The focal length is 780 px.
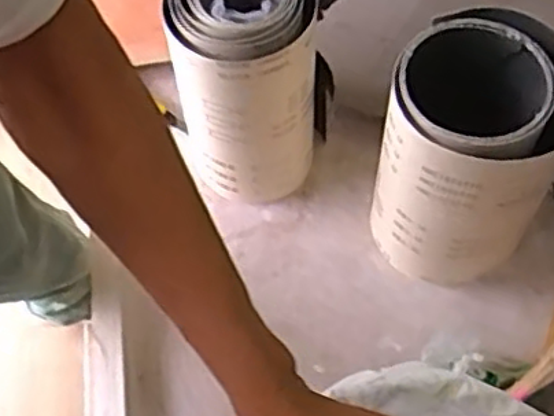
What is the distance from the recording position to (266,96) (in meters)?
0.885

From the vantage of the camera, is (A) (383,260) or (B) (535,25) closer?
(B) (535,25)

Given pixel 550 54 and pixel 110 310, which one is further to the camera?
pixel 110 310

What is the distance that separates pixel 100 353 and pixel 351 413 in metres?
0.573

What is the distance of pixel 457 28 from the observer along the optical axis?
2.780ft

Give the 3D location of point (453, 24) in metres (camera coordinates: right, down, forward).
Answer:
(0.195, -0.203, 0.850)

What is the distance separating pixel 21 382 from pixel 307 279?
24.21 inches

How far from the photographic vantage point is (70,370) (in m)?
1.367

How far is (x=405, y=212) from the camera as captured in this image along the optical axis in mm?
926

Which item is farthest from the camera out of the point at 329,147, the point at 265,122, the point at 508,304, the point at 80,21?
the point at 329,147

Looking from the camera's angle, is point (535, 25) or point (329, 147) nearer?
point (535, 25)

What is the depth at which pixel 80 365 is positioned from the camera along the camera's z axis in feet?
4.497

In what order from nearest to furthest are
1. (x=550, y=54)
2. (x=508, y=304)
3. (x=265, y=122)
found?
(x=550, y=54), (x=265, y=122), (x=508, y=304)

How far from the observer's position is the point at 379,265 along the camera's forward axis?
1041 mm

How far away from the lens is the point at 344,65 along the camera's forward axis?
3.707 ft

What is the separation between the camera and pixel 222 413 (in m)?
0.941

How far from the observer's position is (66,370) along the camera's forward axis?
1.365 meters

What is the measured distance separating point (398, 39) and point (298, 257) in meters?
0.350

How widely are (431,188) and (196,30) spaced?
30.6cm

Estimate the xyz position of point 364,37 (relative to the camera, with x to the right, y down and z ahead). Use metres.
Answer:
(0.128, -0.248, 1.131)

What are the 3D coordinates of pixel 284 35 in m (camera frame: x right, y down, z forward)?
(0.009, -0.188, 0.845)

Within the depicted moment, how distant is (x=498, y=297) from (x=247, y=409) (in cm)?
67.5

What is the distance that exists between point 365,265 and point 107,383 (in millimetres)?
357
